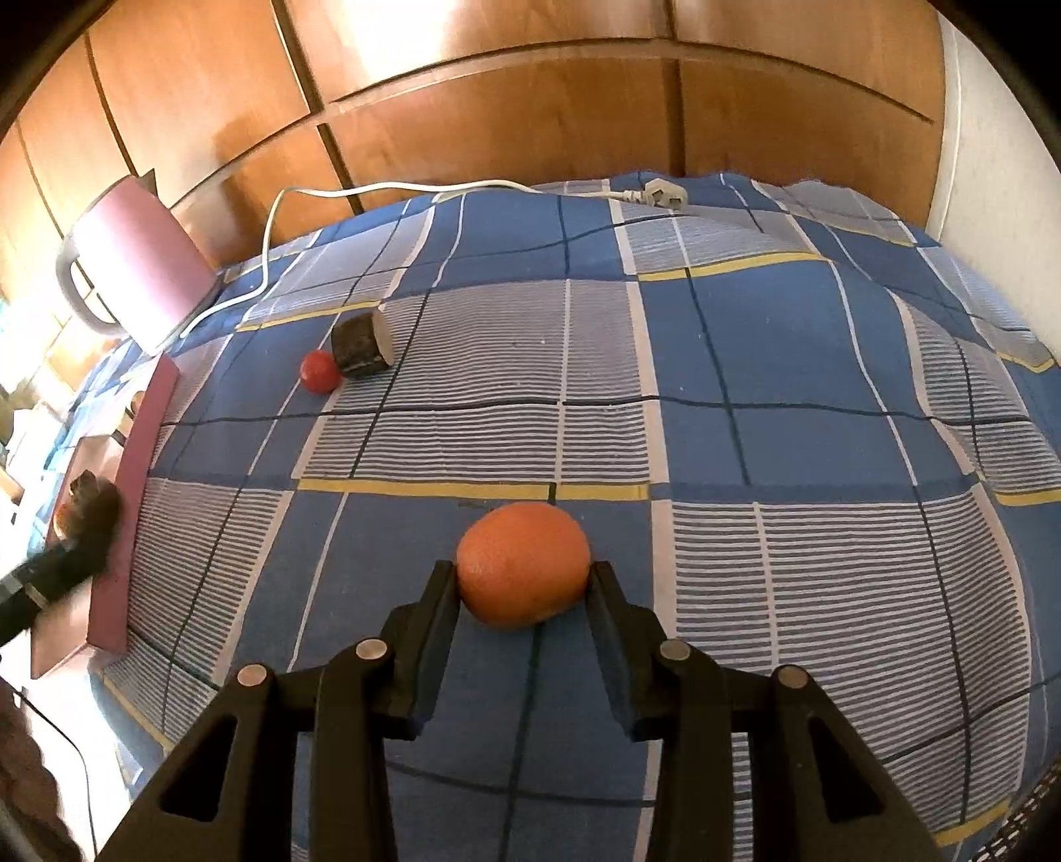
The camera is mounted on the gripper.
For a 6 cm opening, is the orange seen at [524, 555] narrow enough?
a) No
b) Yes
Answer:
b) Yes
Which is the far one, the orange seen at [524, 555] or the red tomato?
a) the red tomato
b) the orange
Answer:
a) the red tomato
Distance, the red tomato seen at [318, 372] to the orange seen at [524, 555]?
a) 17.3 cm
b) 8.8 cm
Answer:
a) 17.3 cm
